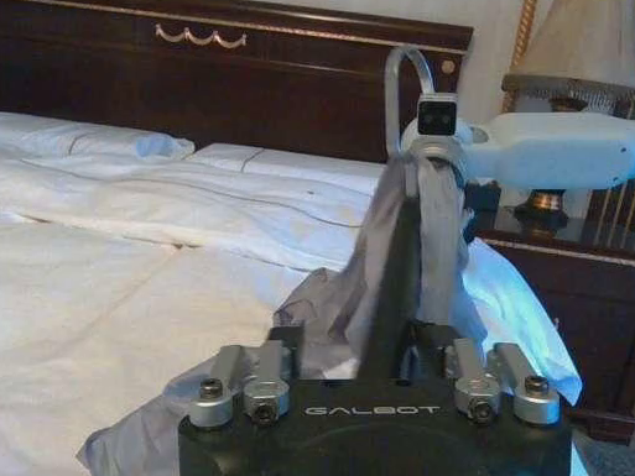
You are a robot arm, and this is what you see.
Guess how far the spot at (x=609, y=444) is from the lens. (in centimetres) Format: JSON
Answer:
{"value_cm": 143}
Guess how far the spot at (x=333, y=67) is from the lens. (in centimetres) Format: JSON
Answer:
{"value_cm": 176}
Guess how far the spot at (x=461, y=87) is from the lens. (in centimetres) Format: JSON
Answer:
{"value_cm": 176}
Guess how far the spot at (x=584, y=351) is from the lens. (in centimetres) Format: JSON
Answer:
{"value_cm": 141}
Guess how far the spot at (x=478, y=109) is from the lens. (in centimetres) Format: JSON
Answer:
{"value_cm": 177}
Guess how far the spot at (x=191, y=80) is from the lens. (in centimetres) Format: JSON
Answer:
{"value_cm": 184}
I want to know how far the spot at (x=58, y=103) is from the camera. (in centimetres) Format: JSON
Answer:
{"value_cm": 193}
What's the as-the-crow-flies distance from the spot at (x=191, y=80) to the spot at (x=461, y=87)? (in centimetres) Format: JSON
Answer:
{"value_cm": 101}
